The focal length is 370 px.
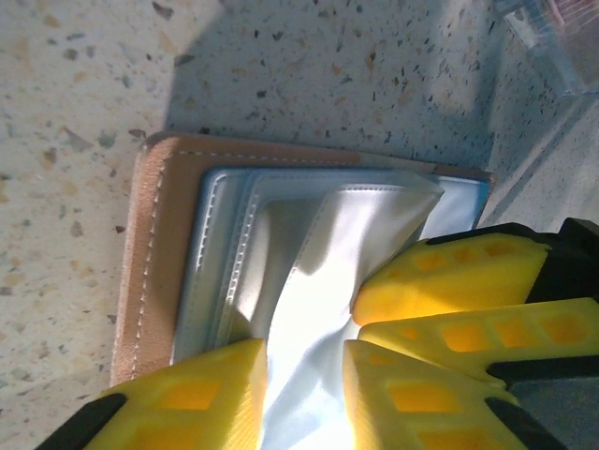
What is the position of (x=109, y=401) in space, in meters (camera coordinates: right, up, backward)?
(-0.032, -0.030, -0.061)

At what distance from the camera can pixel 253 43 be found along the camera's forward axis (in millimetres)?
68

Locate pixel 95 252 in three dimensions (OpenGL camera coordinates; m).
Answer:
(-0.038, -0.005, -0.067)

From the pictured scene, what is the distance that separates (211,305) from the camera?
0.080m

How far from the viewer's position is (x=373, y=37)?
3.40 inches

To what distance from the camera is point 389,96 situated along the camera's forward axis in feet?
0.326

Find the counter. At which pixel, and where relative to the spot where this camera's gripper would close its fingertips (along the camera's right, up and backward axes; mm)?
[356, 75], offset (12, 70, 5)

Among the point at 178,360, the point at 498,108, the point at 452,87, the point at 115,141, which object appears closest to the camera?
the point at 115,141

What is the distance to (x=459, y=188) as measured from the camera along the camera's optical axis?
0.460 feet

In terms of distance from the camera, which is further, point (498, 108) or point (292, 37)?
point (498, 108)

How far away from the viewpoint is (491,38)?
120mm

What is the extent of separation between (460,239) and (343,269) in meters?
0.054

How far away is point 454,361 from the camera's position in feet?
0.286

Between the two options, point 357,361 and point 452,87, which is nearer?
point 357,361

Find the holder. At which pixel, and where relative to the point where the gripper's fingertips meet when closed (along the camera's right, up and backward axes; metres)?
(150,281), offset (-0.030, 0.023, 0.022)

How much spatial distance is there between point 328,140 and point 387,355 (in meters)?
0.053

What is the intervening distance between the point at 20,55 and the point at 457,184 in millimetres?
134

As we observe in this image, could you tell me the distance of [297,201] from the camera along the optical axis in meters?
0.082

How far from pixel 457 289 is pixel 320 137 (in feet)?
0.233
